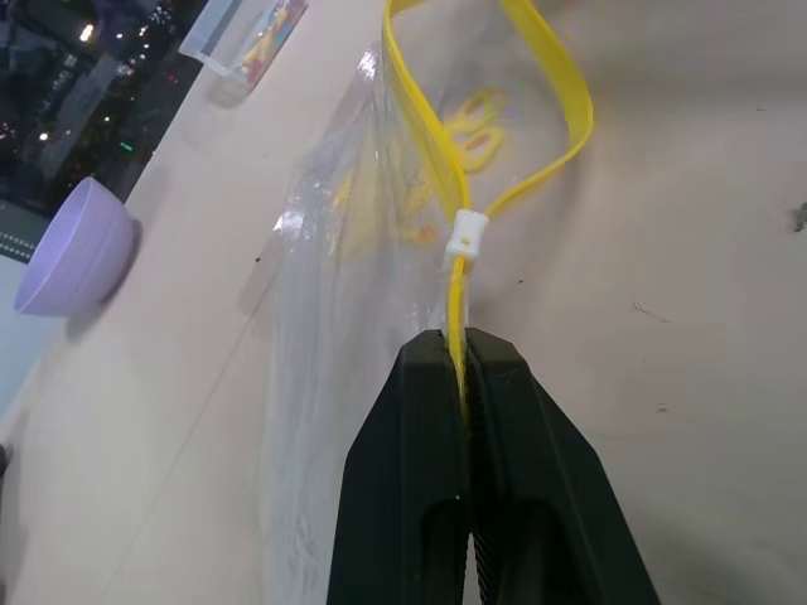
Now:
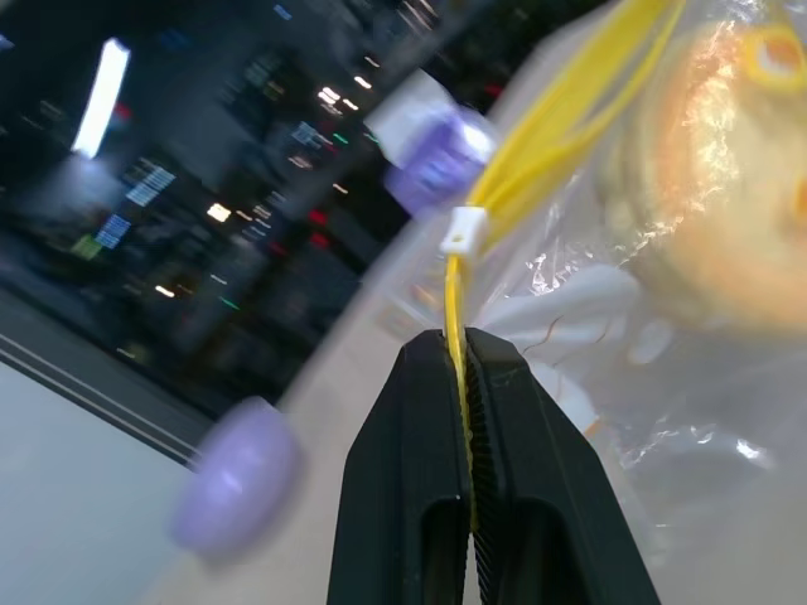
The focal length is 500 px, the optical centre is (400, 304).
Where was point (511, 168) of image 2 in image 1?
moved
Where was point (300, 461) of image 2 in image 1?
[131, 229]
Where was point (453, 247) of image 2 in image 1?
moved
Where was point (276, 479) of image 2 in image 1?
[105, 243]
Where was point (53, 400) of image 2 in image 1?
out of view
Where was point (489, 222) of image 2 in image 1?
moved
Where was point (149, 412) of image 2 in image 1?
out of view
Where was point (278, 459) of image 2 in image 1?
[103, 225]
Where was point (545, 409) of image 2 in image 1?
on the gripper
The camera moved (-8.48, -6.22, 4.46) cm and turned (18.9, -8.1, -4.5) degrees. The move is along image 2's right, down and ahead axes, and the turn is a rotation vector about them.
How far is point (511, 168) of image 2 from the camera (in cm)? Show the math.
Match in image 1: it moved, so can't triangulate
Estimated depth ≈ 9.9 cm
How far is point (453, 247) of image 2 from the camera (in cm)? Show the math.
Match in image 1: it moved, so can't triangulate
Estimated depth ≈ 9.1 cm
